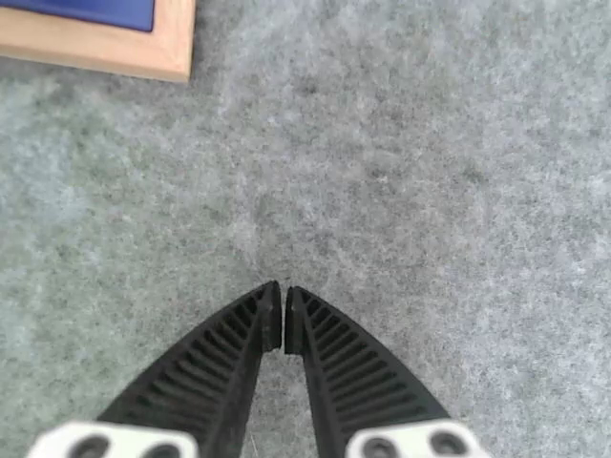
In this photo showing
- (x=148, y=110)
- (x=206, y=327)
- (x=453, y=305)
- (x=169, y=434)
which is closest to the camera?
(x=169, y=434)

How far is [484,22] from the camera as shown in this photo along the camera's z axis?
0.154 metres

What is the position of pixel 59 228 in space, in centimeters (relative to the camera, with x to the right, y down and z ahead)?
(-7.0, 0.0, 11.9)

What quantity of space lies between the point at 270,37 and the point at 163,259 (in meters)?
0.075

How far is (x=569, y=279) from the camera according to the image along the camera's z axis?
0.536 feet

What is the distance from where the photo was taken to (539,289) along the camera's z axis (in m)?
0.160

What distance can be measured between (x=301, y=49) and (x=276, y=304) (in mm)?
80

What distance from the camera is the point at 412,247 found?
146 mm

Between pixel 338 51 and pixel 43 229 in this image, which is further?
pixel 338 51

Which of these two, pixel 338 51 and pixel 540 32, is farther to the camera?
pixel 540 32

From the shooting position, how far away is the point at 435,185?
0.149m

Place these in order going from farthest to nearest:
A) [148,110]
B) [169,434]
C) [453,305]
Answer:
1. [453,305]
2. [148,110]
3. [169,434]

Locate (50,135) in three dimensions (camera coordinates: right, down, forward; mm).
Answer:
(-72, -26, 118)

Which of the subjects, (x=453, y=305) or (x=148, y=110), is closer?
(x=148, y=110)

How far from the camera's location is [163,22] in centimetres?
11.8

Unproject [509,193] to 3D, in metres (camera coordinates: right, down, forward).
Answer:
(0.070, -0.013, 0.157)

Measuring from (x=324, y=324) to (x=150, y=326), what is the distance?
52mm

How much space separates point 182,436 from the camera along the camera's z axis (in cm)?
7.1

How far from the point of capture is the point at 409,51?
0.146m

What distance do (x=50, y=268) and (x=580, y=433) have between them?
0.629ft

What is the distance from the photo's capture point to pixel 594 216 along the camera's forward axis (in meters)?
0.167

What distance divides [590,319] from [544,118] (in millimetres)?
79

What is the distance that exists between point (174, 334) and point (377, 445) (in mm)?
75
